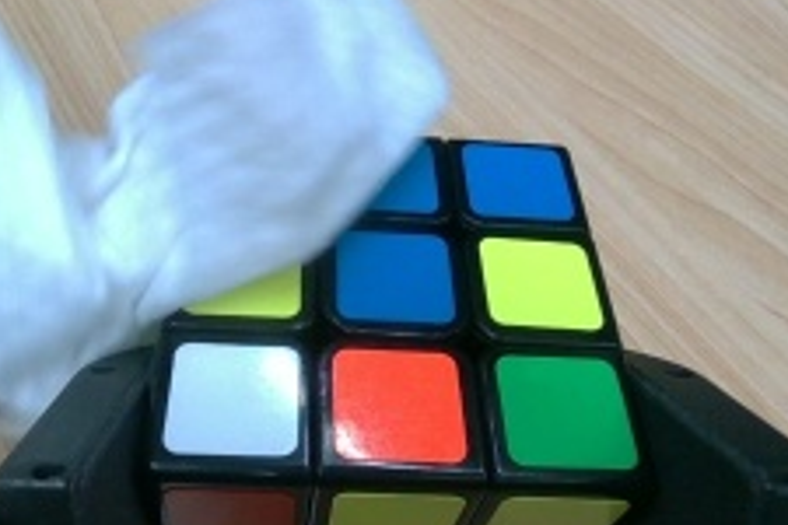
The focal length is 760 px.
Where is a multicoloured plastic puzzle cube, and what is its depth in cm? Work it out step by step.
Position in the image: (397, 411)
Edges: (151, 445), (622, 351)
Apparent span = √((622 − 151)² + (445 − 351)²) = 480 px
Actual span ≈ 5.1 cm
Distance = focal length × actual span / apparent span = 760 × 5.1 / 480 = 8.1 cm
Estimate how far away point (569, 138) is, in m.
0.24
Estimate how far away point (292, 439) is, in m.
0.07
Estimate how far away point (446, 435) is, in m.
0.08
